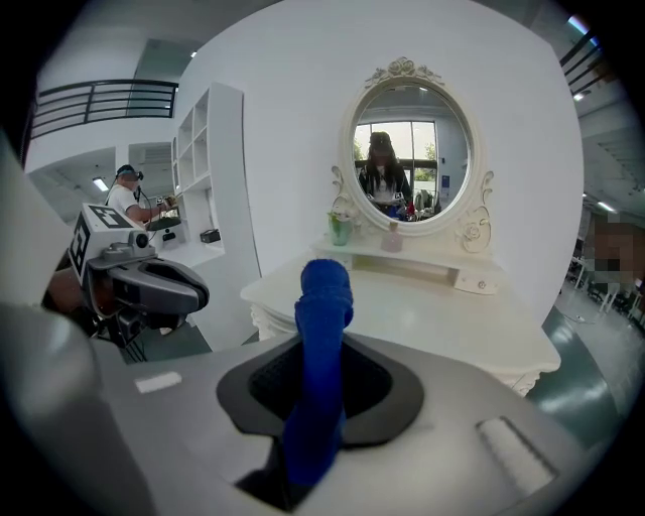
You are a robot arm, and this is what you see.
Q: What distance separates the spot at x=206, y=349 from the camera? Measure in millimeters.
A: It's roughly 978 millimeters from the lens.
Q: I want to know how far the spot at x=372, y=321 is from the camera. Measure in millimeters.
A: I'd estimate 348 millimeters.
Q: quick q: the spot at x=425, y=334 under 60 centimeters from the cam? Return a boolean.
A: true
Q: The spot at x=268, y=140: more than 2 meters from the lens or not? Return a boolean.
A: false
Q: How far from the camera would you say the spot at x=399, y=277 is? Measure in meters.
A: I'd estimate 0.53 meters.
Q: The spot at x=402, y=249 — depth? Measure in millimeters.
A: 540 millimeters or so.
